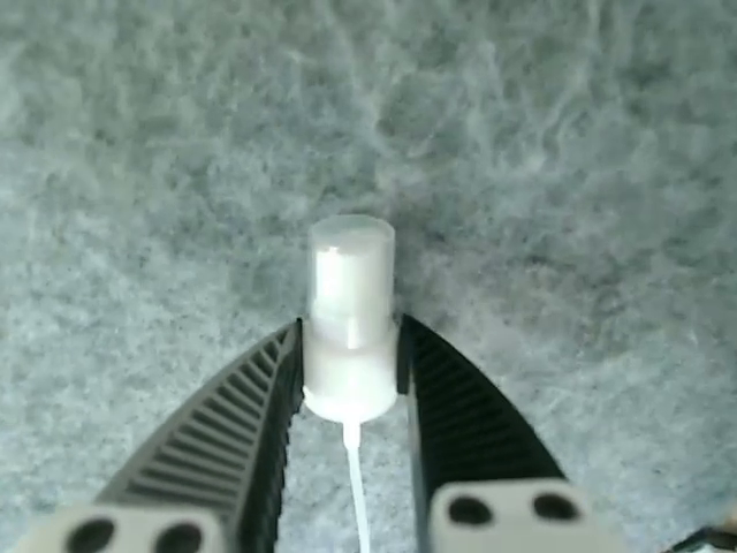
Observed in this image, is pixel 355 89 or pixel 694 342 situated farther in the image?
pixel 694 342

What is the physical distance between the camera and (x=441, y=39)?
10.0 centimetres

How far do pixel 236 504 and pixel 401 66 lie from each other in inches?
3.28

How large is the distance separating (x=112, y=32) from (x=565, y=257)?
0.108 meters

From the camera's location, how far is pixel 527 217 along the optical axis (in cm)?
12.1

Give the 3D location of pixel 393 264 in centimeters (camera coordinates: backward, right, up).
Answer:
(-11.8, 0.6, 0.4)

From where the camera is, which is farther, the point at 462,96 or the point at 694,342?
the point at 694,342

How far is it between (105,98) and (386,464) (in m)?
0.120

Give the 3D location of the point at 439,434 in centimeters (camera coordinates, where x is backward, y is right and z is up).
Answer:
(-9.3, 1.3, -2.7)

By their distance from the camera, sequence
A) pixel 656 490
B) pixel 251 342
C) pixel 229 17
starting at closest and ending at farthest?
pixel 229 17 < pixel 251 342 < pixel 656 490

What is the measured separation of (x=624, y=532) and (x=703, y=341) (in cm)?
8.2

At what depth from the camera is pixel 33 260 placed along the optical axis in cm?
11.4

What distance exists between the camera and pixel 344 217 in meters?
0.115

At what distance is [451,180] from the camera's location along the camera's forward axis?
0.115 meters

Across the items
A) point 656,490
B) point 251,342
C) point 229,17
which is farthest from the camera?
point 656,490

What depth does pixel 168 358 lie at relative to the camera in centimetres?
13.0

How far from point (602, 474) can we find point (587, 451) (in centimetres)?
1.4

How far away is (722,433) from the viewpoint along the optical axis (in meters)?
0.167

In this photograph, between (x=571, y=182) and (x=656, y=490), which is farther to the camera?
(x=656, y=490)

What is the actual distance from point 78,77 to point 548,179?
0.098 m

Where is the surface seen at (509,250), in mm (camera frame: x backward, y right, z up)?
(-125, 34, 7)

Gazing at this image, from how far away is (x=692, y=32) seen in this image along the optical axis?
0.105m

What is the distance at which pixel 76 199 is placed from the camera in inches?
4.26
